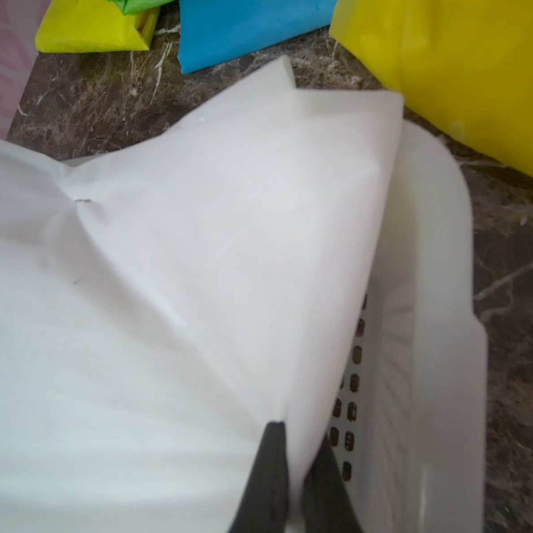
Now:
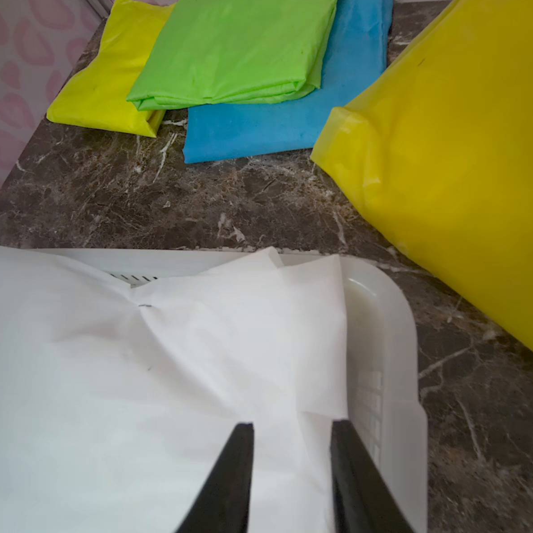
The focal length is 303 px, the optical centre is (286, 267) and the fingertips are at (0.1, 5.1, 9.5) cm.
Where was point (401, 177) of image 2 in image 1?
[455, 30]
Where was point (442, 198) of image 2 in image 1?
[515, 49]
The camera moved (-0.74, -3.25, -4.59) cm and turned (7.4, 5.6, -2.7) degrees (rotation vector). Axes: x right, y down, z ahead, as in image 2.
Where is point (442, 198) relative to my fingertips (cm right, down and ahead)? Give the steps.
Match in image 1: (515, 49)
Lens distortion: small
Corrected for the turn = (515, 49) rotated by (-7.4, -5.6, 2.7) degrees = (465, 123)
Parallax in y = 123 - 198 = -75 px
Pixels from centre = 123 - 267 = -144 px
Depth = (focal length * move down - pixels from centre * move ahead) / parallax = (303 * (-3.25) - (-144) * (-4.59)) / (-75) = (-984.75 - 660.96) / (-75) = -1645.71 / (-75) = 21.9 cm
Right of the camera ≈ 11.3 cm
Down from the camera ≈ -4.7 cm
Offset = (right, down, depth) - fingertips = (11.3, -4.7, 21.9) - (0.1, 5.1, 9.5) = (11.2, -9.8, 12.4) cm
Between the fingers? no
